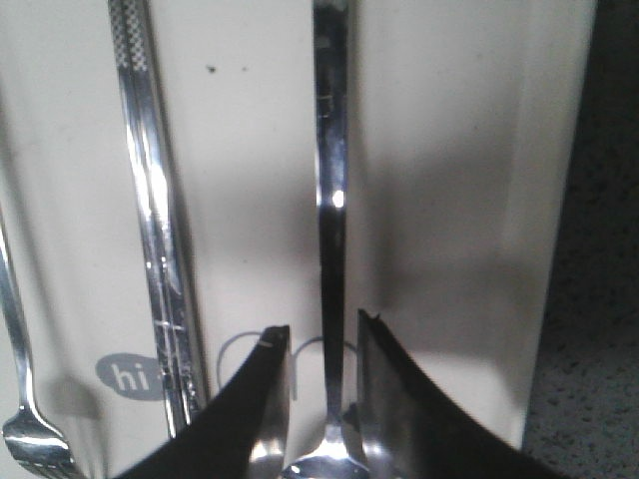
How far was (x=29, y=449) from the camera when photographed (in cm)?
15.8

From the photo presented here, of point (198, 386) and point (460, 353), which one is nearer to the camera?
point (460, 353)

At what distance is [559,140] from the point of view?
0.364 ft

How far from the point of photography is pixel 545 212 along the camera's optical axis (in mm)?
117

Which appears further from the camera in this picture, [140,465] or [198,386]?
[198,386]

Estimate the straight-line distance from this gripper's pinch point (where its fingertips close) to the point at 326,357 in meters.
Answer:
0.025

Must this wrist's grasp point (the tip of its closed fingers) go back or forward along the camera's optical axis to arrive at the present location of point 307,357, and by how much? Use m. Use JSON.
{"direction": "forward", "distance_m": 0.029}

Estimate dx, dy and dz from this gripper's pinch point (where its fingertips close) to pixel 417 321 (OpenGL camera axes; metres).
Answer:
(0.025, 0.006, -0.018)

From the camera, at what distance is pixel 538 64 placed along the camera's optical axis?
0.105 meters

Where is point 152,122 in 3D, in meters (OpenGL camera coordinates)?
(-0.043, 0.027, -0.128)

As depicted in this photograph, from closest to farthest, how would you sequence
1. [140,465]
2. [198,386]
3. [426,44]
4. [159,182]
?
1. [140,465]
2. [426,44]
3. [159,182]
4. [198,386]

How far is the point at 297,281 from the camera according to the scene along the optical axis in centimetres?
13.7

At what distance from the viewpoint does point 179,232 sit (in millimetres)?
139

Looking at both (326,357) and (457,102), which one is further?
(326,357)

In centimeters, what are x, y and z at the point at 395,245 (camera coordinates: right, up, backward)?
(2.1, -0.5, -12.7)

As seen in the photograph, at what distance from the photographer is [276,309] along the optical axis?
0.142 m

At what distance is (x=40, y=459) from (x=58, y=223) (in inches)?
3.08

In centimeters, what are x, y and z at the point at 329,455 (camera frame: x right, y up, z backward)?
(0.4, -6.9, -15.1)

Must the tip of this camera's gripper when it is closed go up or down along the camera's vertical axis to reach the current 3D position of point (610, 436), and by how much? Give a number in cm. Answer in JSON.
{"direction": "down", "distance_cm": 2.6}

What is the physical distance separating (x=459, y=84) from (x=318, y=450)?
0.112 metres

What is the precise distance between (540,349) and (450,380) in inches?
0.99

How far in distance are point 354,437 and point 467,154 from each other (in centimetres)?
9.0

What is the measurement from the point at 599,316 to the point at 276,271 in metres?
0.084

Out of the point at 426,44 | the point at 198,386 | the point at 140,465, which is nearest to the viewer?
the point at 140,465

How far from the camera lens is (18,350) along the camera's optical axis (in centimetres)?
15.3

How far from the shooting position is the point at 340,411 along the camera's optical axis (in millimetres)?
146

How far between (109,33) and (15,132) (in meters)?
0.041
